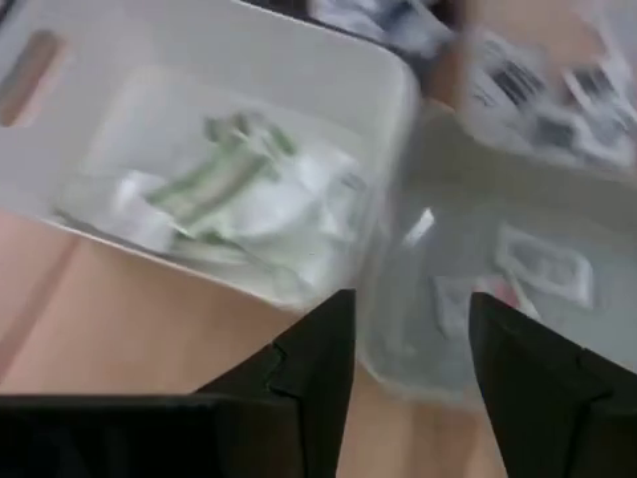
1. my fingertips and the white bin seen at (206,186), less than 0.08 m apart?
nope
